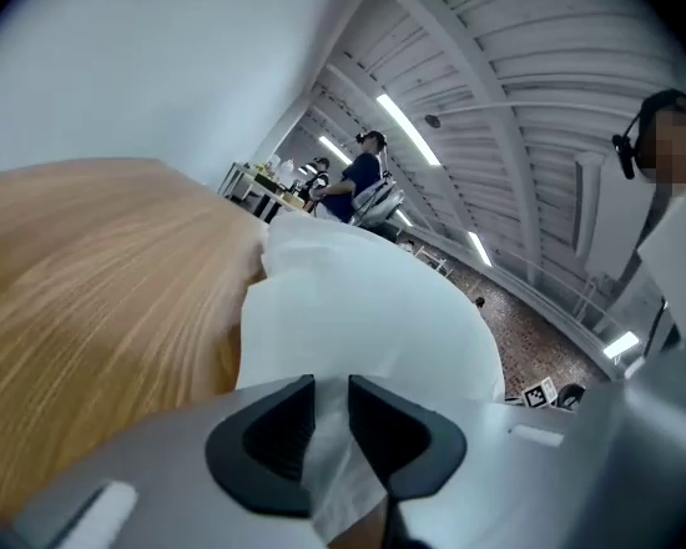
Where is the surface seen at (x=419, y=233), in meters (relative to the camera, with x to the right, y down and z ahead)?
(2.464, -1.317, 5.845)

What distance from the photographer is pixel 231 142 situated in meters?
1.612

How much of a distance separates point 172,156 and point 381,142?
62.47 inches

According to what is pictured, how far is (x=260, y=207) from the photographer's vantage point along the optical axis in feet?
5.595

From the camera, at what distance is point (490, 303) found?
4009mm

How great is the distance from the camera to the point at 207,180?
5.381 feet

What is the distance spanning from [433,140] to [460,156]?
51.8 centimetres

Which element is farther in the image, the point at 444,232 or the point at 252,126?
the point at 444,232

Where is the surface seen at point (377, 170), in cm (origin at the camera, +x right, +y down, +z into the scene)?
(28.4, -84.8, 143.4)

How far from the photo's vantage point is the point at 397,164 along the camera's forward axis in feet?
14.230

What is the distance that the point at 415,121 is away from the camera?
2.491 metres

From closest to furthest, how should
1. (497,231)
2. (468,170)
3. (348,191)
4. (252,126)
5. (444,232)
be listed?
(348,191)
(252,126)
(468,170)
(497,231)
(444,232)

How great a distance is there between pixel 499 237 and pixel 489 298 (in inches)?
60.25

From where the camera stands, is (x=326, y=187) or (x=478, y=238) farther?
(x=478, y=238)

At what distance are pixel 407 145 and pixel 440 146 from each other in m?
0.857

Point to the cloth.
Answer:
[368, 320]

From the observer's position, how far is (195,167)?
3.882ft

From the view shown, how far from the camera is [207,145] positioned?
1.147 m
